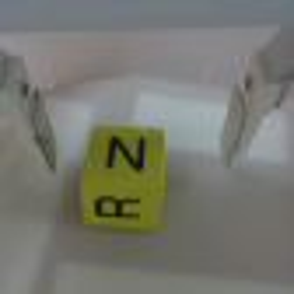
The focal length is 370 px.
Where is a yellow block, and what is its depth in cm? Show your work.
Location: (127, 176)
Opposite edges: (122, 127), (122, 225)
Apparent span = 225 − 127 = 98 px
Physical span ≈ 4.4 cm
Distance = focal length × physical span ÷ apparent span = 370 × 4.4 ÷ 98 = 16.6 cm
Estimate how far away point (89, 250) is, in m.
0.17
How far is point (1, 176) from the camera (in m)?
0.19
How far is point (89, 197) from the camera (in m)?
0.16
